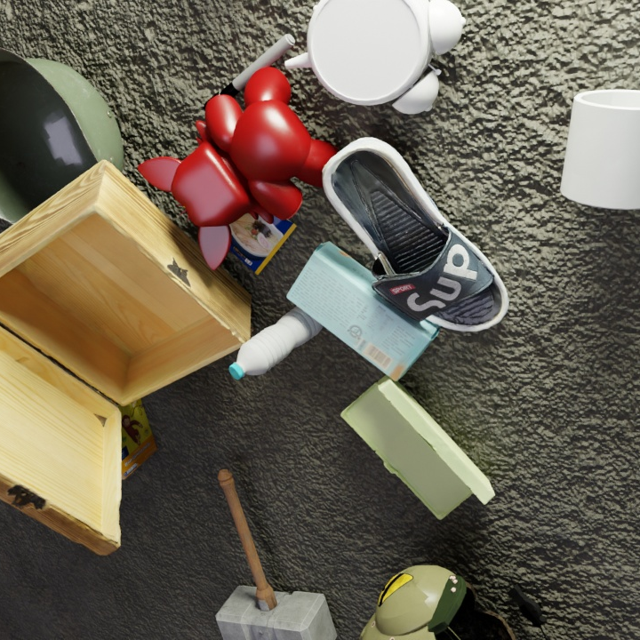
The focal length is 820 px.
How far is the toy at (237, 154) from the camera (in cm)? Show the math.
Edges: (148, 183), (286, 79)
Real size ≈ 19.8 cm
Size in pixels = sqrt((286 - 148)^2 + (183 - 79)^2) = 173 px
Distance from the camera = focal length * real size / size in pixels = 820 * 19.8 / 173 = 93.8 cm
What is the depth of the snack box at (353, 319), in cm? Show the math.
Edges: (304, 265), (421, 354)
Real size ≈ 17.6 cm
Size in pixels = sqrt((421 - 304)^2 + (354 - 265)^2) = 147 px
Distance from the camera = focal length * real size / size in pixels = 820 * 17.6 / 147 = 98.2 cm
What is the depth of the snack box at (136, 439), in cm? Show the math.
Edges: (137, 400), (138, 467)
Real size ≈ 10.3 cm
Size in pixels = sqrt((138 - 137)^2 + (467 - 400)^2) = 67 px
Distance from the camera = focal length * real size / size in pixels = 820 * 10.3 / 67 = 126.1 cm
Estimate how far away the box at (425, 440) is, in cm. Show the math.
Edges: (374, 383), (485, 503)
Real size ≈ 20.0 cm
Size in pixels = sqrt((485 - 374)^2 + (503 - 383)^2) = 163 px
Distance from the camera = focal length * real size / size in pixels = 820 * 20.0 / 163 = 100.6 cm
